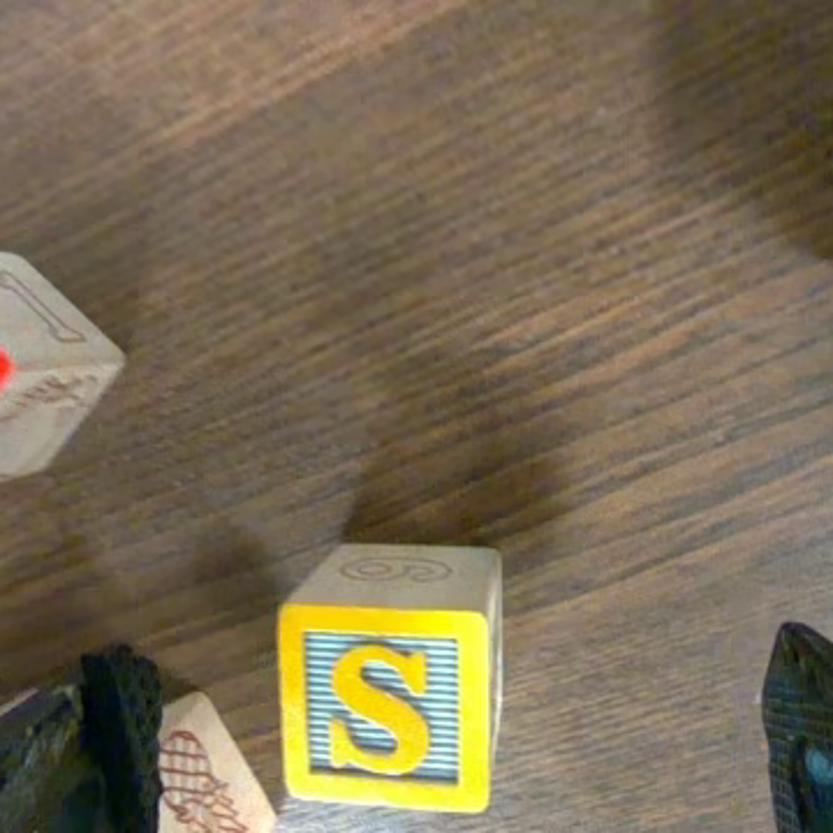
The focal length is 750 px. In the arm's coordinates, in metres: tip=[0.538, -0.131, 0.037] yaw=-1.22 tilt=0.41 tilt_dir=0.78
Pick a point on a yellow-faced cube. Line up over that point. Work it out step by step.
Yellow-faced cube: pixel (392, 616)
Where the gripper would land: (437, 661)
Offset right in the image ~ -0.006 m
Offset up in the image ~ 0.006 m
Image right, in the arm's axes = (cos(yaw), sin(yaw)) = (cos(-1.22), sin(-1.22)) = (0.344, -0.939)
Image up, in the arm's axes = (-sin(yaw), cos(yaw)) = (0.939, 0.344)
Move = offset right * image right + offset up * image up = -0.006 * (0.344, -0.939) + 0.006 * (0.939, 0.344) = (0.004, 0.008) m
Target = tip + move = (0.538, -0.131) + (0.004, 0.008) = (0.542, -0.123) m
Length of the move = sqrt(0.004**2 + 0.008**2) = 0.009 m
Lined up to begin with (within 0.02 m)? 0.009 < 0.02, so yes
